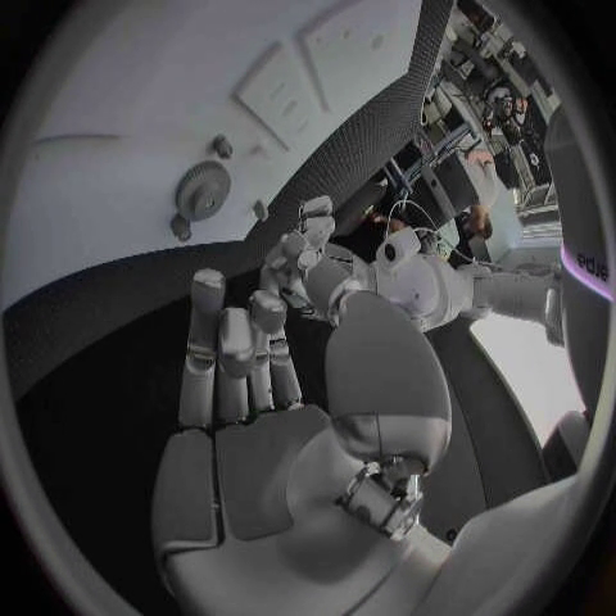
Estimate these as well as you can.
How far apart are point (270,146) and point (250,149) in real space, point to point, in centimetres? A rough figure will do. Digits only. 3
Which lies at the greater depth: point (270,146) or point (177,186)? point (270,146)
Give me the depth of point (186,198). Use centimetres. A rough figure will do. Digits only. 13
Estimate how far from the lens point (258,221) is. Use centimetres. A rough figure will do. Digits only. 31
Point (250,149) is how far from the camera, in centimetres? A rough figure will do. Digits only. 15
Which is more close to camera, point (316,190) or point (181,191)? point (181,191)
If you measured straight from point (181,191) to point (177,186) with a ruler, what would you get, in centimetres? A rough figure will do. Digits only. 1
